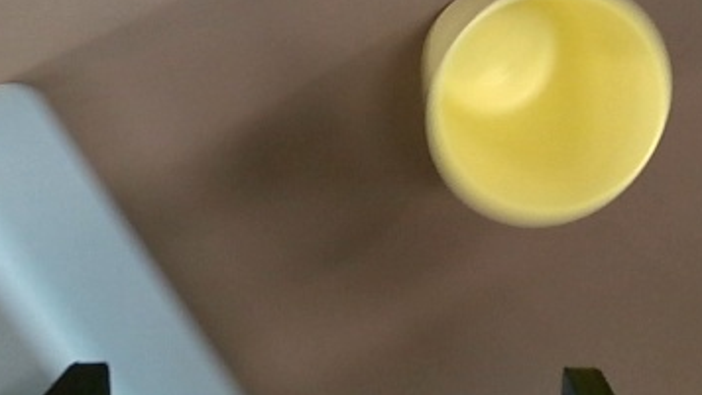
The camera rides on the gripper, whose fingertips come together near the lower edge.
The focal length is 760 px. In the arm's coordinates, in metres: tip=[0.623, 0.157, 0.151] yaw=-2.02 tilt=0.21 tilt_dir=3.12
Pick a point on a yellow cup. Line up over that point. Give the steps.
Yellow cup: at (545, 71)
Where the gripper would land: (328, 134)
Gap right in the picture ≈ 0.092 m
Gap up in the picture ≈ 0.024 m
Picture right, in the arm's axes = (cos(yaw), sin(yaw)) = (cos(-2.02), sin(-2.02)) = (-0.434, -0.901)
Picture up, in the arm's axes = (-sin(yaw), cos(yaw)) = (0.901, -0.434)
Move = gap right × picture right + gap up × picture up = 0.092 × (-0.434, -0.901) + 0.024 × (0.901, -0.434) = (-0.018, -0.093) m
Target = tip + move = (0.623, 0.157) + (-0.018, -0.093) = (0.605, 0.064) m
Distance to move = √((-0.018)² + (-0.093)²) = 0.095 m
Lined up to begin with (within 0.02 m)? 0.095 ≥ 0.02, so no
